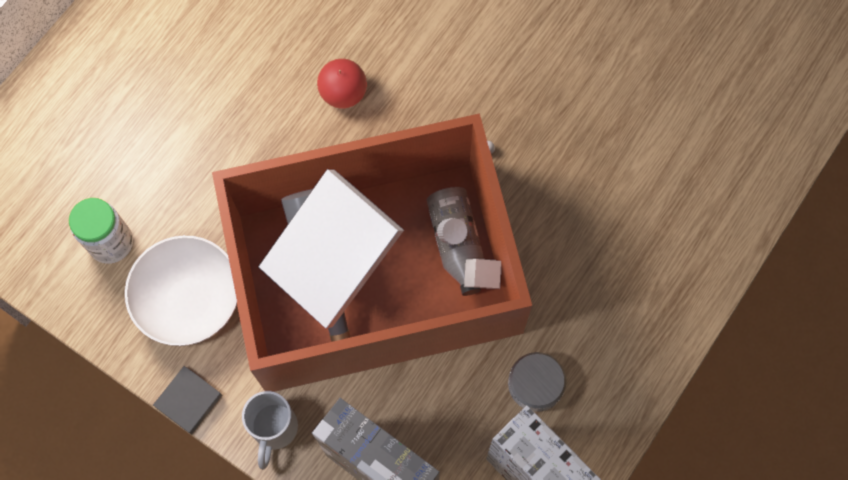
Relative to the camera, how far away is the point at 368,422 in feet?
5.101

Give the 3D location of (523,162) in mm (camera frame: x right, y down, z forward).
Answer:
(159, -124, 1904)

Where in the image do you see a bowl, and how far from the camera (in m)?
(181, 291), 1.837 m

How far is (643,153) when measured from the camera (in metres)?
1.908

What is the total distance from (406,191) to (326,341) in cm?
27.2

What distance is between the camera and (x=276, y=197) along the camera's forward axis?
1835 mm

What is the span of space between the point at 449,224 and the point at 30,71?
759 millimetres

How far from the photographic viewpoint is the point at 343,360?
170.3 centimetres

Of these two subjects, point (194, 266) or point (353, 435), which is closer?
point (353, 435)

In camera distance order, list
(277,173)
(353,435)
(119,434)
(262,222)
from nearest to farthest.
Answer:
(353,435)
(277,173)
(262,222)
(119,434)

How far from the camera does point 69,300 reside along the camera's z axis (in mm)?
1838

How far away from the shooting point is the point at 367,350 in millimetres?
1679

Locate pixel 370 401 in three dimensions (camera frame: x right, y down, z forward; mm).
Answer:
(-80, 243, 1787)

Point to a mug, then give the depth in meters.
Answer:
(269, 422), 1.774 meters

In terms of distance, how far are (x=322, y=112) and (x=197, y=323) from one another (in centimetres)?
39.8

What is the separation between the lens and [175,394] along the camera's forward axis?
177.0cm

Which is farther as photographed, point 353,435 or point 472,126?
point 472,126

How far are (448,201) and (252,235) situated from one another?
315 millimetres

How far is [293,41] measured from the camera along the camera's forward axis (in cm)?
197.3
